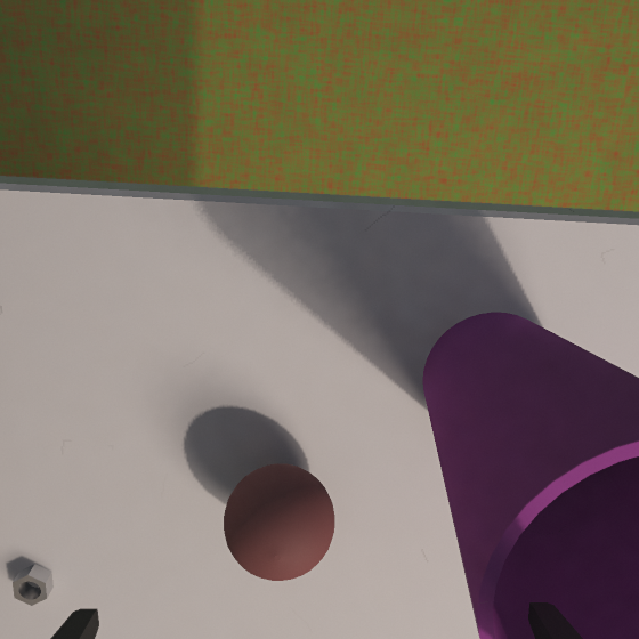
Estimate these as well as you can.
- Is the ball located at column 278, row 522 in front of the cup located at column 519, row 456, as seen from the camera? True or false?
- false
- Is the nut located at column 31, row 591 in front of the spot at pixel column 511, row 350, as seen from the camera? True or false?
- false
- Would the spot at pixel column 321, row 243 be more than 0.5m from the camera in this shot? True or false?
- false
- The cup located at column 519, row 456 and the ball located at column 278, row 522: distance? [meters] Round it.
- approximately 0.10m
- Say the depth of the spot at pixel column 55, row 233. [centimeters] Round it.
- approximately 21cm
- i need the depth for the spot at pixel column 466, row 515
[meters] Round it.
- approximately 0.13m
